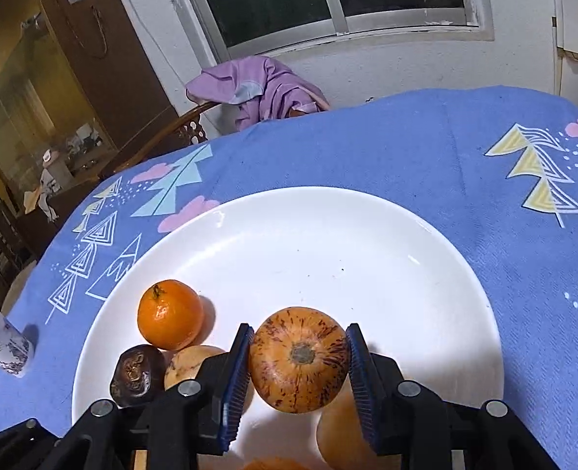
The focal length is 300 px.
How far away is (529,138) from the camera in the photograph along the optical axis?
0.715 feet

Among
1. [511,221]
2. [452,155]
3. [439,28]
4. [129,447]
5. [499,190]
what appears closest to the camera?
[129,447]

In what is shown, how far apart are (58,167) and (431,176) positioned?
4.432ft

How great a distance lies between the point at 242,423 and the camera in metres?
0.140

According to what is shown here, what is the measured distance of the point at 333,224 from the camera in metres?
0.203

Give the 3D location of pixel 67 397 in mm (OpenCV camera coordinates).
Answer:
(-208, 143, 190)

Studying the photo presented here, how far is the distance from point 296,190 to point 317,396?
0.507ft

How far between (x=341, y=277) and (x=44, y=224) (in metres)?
1.593

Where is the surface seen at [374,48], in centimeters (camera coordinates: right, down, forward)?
(30.6, -69.8, 92.7)

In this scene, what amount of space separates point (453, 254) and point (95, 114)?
1162 mm

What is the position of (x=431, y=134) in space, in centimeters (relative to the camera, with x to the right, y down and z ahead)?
(14.5, -10.6, 27.4)

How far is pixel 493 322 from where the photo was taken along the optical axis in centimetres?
10.7

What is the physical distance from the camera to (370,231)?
0.185 m

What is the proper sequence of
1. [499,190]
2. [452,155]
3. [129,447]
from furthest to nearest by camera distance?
[452,155] → [499,190] → [129,447]

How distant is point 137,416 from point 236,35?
1.430 m

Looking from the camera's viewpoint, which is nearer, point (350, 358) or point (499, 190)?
point (350, 358)

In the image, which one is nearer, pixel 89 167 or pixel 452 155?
pixel 452 155

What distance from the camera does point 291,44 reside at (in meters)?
1.094

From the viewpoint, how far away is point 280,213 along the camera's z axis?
223 mm

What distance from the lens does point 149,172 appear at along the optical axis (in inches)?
17.40

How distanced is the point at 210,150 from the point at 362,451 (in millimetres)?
396

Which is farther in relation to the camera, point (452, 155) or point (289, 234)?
point (452, 155)

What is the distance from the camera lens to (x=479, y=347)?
0.107m
